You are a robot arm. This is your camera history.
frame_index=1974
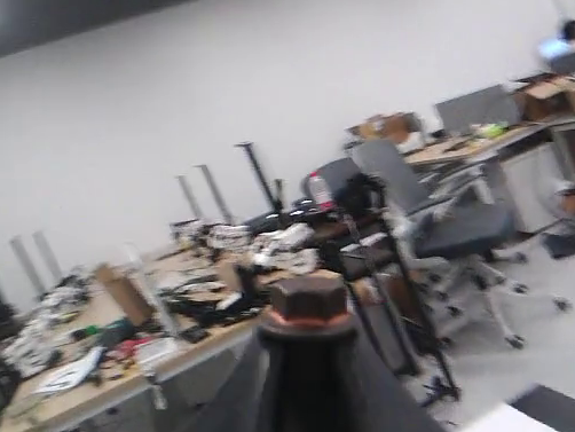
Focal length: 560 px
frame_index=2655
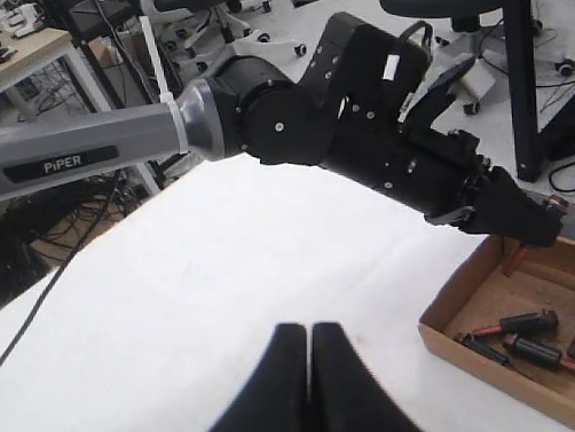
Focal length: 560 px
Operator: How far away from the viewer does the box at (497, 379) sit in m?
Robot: 0.48 metres
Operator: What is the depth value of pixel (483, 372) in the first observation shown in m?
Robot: 2.46 metres
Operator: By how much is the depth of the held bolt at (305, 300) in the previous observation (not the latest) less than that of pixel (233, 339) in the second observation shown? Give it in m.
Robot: 0.52 metres
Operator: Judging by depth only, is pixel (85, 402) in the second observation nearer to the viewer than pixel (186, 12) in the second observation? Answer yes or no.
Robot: Yes
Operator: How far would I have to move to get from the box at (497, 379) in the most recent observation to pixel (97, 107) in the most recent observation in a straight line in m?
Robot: 1.83 metres
